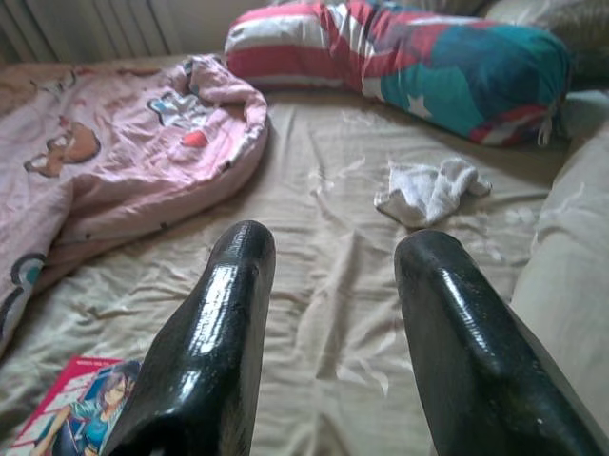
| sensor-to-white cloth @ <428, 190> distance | 26.2 inches |
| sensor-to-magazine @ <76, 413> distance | 17.7 inches |
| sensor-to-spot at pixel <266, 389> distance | 17.9 inches |
